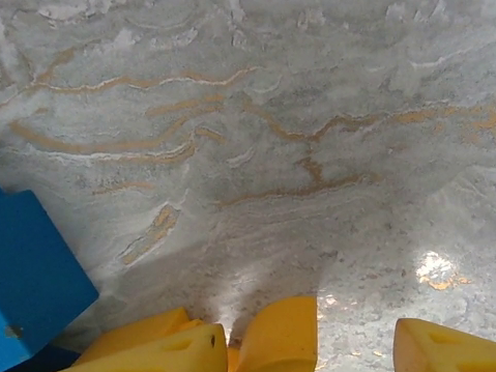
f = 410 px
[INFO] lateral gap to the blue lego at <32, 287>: left by 7.1 cm
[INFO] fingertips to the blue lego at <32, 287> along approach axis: 1.3 cm
